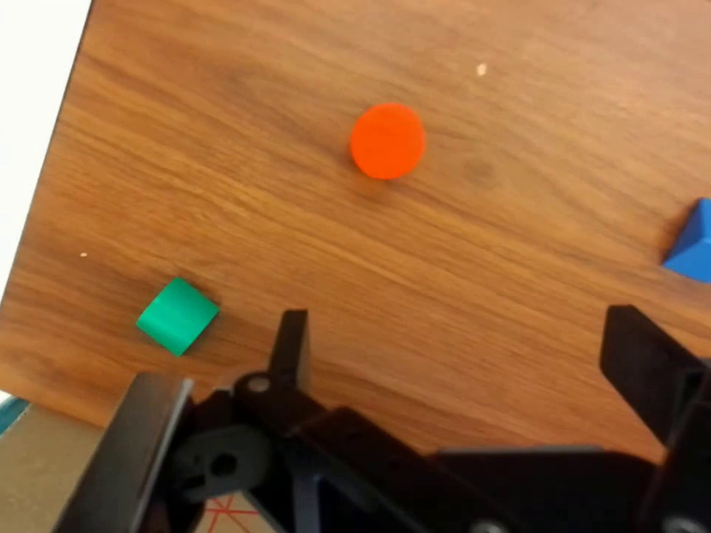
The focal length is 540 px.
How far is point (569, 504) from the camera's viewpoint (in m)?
0.084

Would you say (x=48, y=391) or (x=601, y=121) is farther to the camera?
(x=48, y=391)

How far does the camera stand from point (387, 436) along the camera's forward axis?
0.300ft

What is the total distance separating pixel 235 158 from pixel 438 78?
114mm

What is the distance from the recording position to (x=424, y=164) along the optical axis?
0.951ft

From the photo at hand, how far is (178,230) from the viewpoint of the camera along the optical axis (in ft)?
0.987

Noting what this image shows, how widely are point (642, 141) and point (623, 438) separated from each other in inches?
6.87

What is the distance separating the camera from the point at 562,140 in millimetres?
285

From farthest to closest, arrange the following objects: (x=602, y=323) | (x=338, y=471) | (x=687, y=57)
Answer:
(x=602, y=323) > (x=687, y=57) > (x=338, y=471)

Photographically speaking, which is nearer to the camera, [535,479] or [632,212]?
[535,479]

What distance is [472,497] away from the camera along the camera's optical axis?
0.074 meters

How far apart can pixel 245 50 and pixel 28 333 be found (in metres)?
0.202

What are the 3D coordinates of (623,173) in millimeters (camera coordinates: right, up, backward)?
(144, 50, -288)

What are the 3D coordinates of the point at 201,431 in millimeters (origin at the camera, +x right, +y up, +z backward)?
(-31, -33, -109)

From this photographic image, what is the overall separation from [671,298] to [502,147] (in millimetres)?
130

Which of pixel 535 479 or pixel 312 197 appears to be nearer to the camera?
pixel 535 479

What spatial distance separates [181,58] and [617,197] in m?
0.242

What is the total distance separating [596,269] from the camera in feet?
0.986

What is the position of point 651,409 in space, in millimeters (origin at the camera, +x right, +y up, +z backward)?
(74, -36, -134)

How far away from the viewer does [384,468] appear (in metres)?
0.083

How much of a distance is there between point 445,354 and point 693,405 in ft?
0.712

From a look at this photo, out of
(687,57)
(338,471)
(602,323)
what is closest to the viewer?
(338,471)

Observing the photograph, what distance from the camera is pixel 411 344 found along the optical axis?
31.3cm
